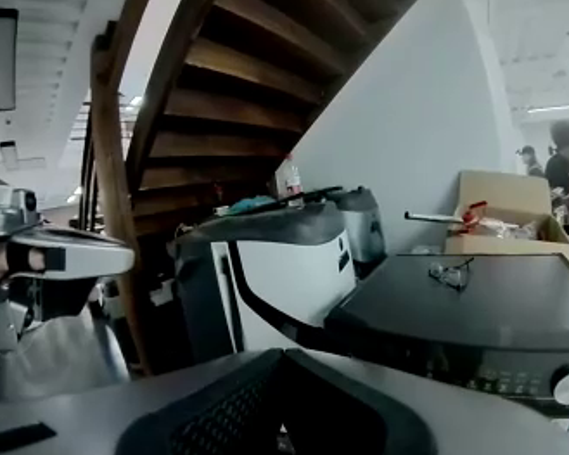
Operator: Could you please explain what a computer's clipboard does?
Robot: It temporarily holds copied or cut data so that you can paste it elsewhere.
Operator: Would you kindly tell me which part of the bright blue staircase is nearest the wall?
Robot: The staircase is actually brown, rather than bright blue.
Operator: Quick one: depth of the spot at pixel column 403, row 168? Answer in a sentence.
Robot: The camera's distance to the spot at pixel column 403, row 168 comes out to 174.1 cm.
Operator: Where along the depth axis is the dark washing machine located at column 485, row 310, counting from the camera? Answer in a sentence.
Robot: The dark washing machine located at column 485, row 310 is at a depth of 46.0 cm.
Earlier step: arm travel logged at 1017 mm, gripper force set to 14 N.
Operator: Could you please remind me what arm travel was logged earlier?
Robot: It was 1017 mm.
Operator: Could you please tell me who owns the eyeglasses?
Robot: I'm sorry, but the photo can't show who owns the eyeglasses.
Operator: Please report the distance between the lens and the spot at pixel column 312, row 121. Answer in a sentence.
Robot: Along the camera's viewing axis, the spot at pixel column 312, row 121 is 197.9 cm out.
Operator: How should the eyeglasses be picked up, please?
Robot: Gently by the frame, please, avoiding the lenses.
